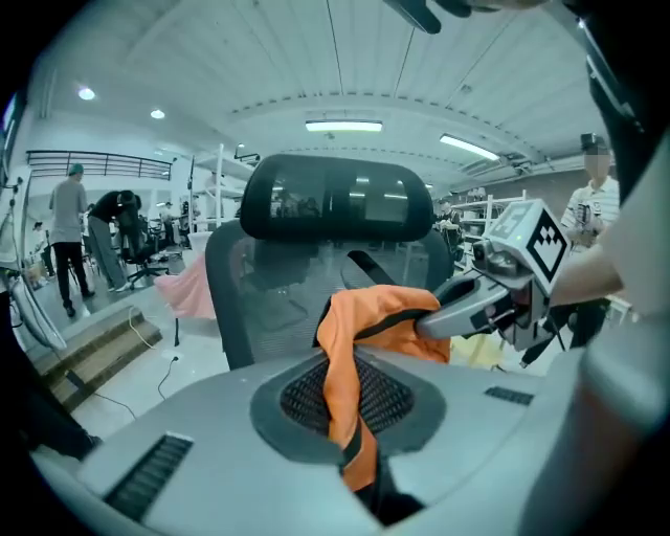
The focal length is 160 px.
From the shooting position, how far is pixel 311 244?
303mm

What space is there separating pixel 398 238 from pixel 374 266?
76mm

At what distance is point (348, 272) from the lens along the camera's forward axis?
1.039 feet

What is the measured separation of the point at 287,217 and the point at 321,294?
0.159m

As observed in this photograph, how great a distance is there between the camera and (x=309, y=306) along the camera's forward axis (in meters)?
0.304

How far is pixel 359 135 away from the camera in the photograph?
2.676 m

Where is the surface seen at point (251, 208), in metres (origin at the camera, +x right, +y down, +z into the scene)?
(-0.138, -0.093, 0.227)

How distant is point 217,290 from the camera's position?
10.05 inches

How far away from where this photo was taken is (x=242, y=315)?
277 mm

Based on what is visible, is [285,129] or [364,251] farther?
[285,129]

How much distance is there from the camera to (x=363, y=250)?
321mm

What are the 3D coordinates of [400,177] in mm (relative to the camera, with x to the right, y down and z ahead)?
(121, -173, 271)

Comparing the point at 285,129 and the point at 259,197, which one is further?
the point at 285,129

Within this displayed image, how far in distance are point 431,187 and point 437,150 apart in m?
2.082

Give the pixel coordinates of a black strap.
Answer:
[353, 448]

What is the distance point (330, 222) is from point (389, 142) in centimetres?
382.1

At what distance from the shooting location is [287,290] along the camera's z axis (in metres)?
0.296

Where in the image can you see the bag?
(382,319)

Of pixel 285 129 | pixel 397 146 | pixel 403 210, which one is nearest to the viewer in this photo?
pixel 403 210
